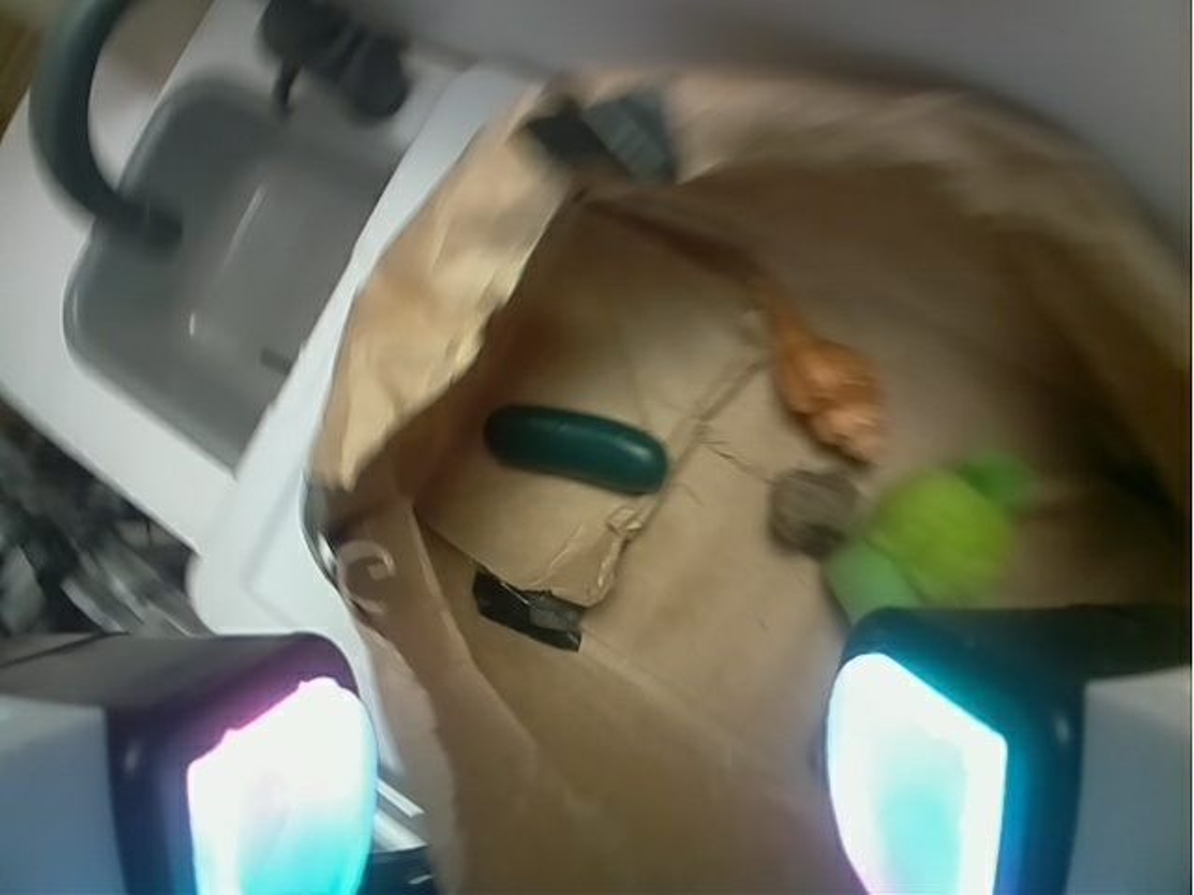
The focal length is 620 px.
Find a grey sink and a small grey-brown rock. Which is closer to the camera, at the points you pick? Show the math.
Grey sink: at (208, 243), depth ≈ 31.3 cm
Small grey-brown rock: at (816, 509), depth ≈ 21.2 cm
Comparison: 21.2 < 31.3
Closer to the camera: small grey-brown rock
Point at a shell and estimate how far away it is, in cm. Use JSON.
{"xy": [825, 385], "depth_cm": 21.6}
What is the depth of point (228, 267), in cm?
31.0
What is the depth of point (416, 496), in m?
0.261
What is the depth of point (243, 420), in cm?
30.0
